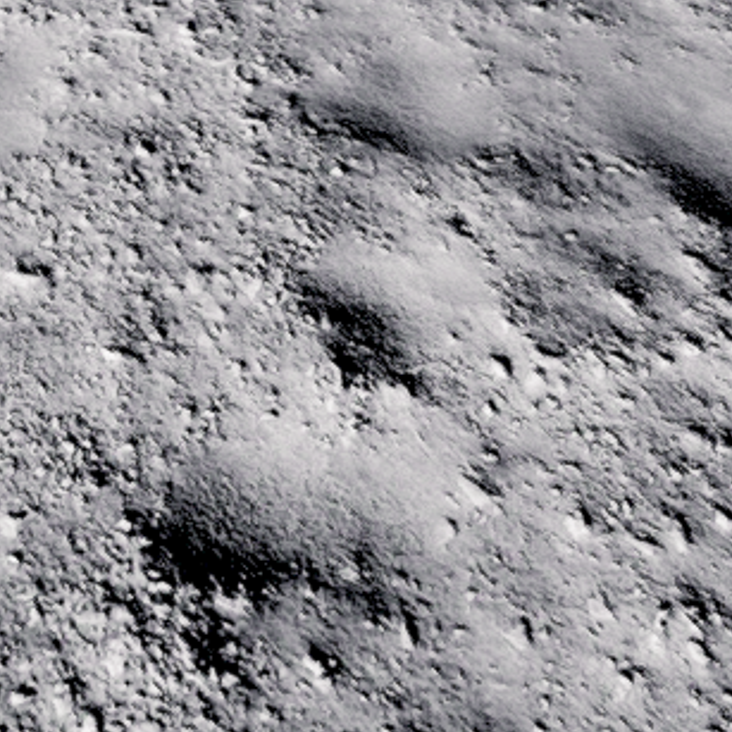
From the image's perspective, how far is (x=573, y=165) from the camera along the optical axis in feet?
12.4

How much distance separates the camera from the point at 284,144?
367 cm

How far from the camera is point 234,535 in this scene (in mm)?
2817

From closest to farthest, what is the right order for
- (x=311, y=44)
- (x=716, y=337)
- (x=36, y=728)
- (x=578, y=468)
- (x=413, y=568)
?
(x=36, y=728) → (x=413, y=568) → (x=578, y=468) → (x=716, y=337) → (x=311, y=44)

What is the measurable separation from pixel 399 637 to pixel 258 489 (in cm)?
70

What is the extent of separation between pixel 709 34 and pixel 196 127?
309 cm

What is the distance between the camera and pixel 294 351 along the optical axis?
3178mm

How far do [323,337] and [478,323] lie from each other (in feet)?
2.20

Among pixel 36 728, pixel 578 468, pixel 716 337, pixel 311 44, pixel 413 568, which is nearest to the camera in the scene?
pixel 36 728

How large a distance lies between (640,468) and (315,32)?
2.80 metres

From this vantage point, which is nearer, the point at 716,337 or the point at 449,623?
the point at 449,623

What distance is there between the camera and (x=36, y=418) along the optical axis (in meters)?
2.95

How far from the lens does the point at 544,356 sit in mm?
3278

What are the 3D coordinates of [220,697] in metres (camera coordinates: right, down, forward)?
(-0.47, 1.02, 2.56)

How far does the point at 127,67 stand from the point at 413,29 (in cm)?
163

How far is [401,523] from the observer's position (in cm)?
290

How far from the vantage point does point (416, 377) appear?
3.18m

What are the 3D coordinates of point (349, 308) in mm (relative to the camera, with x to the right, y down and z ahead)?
(-81, -264, 3290)

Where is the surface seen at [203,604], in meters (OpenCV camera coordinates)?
(-0.56, 0.78, 2.69)

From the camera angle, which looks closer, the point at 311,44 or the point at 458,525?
the point at 458,525

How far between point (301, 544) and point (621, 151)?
8.27ft

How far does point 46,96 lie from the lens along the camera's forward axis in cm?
368

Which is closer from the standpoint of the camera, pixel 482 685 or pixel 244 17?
pixel 482 685
